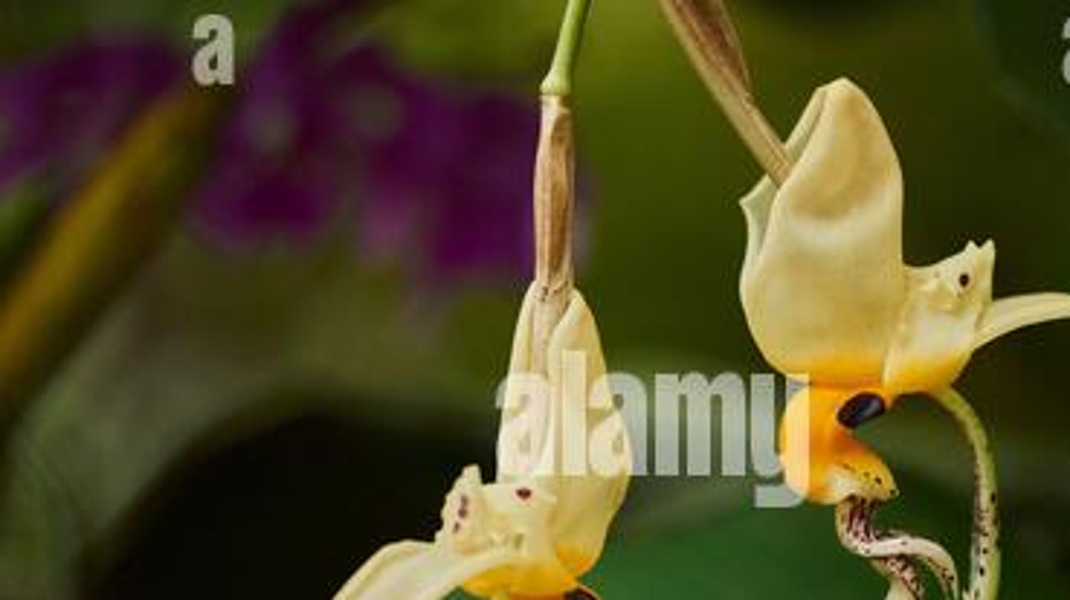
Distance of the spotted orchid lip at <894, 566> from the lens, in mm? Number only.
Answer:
675
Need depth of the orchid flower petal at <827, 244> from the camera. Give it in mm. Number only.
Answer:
658
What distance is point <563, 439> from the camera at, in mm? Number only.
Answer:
641
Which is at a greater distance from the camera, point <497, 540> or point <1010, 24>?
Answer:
point <1010, 24>
